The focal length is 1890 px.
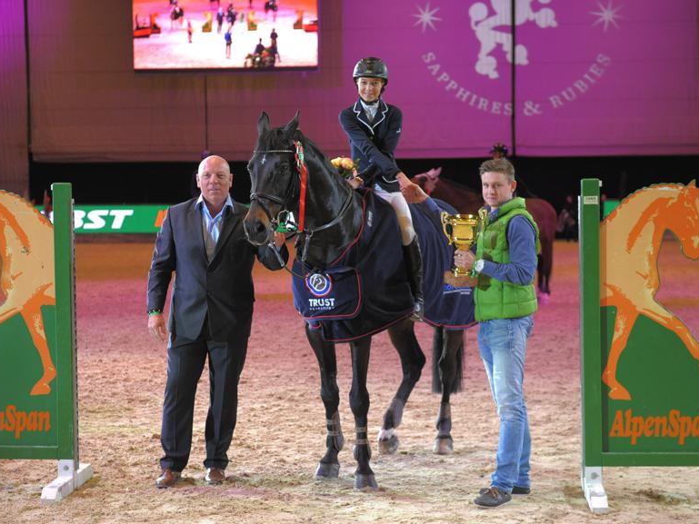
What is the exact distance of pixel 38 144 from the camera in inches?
1605

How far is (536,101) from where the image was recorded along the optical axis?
128 ft

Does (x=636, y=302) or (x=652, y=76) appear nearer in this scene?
(x=636, y=302)

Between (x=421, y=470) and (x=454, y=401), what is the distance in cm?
326

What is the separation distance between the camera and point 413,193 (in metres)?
10.8

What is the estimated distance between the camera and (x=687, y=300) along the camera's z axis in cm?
2281

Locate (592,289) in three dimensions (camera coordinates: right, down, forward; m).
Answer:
(1.11, 0.12, 8.63)

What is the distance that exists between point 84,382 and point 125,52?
2674cm

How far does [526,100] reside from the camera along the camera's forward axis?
1532 inches

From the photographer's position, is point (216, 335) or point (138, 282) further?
point (138, 282)

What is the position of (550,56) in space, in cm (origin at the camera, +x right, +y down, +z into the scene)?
(411, -420, 3862)

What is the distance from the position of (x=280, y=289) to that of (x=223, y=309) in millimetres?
17294

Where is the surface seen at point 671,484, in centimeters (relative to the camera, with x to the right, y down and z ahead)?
(156, 108, 916)

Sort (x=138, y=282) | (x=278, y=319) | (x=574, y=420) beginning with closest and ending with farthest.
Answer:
(x=574, y=420) → (x=278, y=319) → (x=138, y=282)

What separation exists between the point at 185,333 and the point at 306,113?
101ft

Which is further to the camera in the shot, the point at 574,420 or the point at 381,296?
the point at 574,420

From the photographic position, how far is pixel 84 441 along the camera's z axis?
11.0 m

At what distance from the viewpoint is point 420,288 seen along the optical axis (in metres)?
10.5

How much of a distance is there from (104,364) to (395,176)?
19.4 feet

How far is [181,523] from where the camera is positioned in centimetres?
809

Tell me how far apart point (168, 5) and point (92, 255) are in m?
6.04

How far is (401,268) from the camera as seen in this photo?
1016cm

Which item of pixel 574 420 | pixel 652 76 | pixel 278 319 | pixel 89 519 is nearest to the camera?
pixel 89 519
